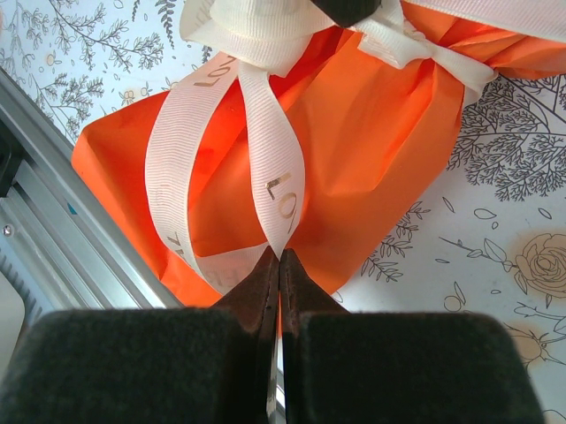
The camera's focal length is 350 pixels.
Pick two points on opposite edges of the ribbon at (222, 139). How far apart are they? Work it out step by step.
True span ≈ 5.2 cm
Edges: (154, 128), (301, 152)
Span in the image = √((301 − 154)² + (152 − 128)²) = 149 px
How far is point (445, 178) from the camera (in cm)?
16.1
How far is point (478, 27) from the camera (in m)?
0.104
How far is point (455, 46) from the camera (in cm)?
10.9
